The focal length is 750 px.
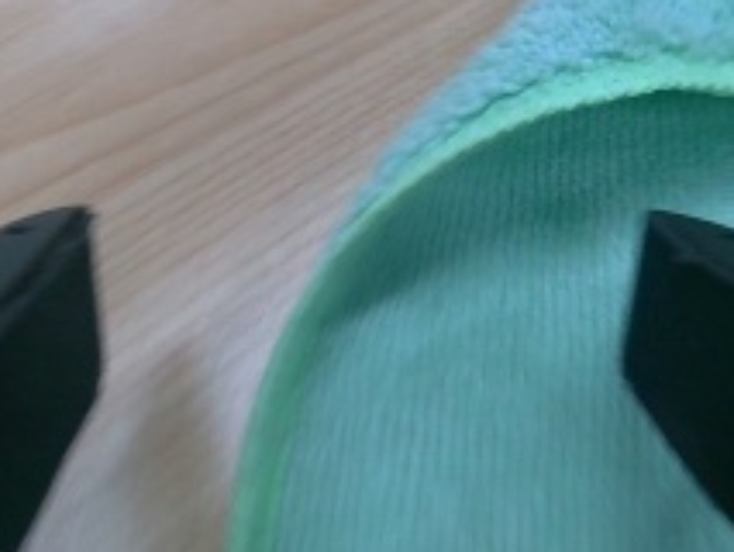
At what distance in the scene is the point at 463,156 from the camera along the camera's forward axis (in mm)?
123

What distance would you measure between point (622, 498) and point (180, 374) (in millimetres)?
68

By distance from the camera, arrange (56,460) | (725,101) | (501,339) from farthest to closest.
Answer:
(725,101) > (501,339) > (56,460)

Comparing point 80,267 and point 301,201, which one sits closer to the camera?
point 80,267

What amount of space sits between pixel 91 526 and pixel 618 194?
0.319ft

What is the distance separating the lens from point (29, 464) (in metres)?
0.080

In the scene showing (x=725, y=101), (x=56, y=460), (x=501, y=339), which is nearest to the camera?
(x=56, y=460)

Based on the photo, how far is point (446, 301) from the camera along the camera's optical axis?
0.111 meters

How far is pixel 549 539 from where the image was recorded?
0.097 metres

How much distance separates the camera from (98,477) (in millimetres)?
115

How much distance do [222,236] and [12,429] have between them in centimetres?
6.1

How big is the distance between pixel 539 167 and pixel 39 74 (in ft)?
0.322

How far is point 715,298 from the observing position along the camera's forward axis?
8.6 centimetres

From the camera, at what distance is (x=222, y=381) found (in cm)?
12.1

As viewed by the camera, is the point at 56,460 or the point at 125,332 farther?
the point at 125,332

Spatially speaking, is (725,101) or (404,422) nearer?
(404,422)

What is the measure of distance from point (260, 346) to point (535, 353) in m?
0.044

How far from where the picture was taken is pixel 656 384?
0.316ft

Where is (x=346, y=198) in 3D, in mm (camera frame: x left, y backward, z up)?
(4, -134, 14)

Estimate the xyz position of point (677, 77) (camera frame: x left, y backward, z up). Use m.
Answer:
(-0.052, -0.129, 0.033)

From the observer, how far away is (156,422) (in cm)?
11.8

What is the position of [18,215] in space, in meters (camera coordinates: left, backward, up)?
(0.064, -0.132, 0.011)

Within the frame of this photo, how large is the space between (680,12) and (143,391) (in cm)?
11.6
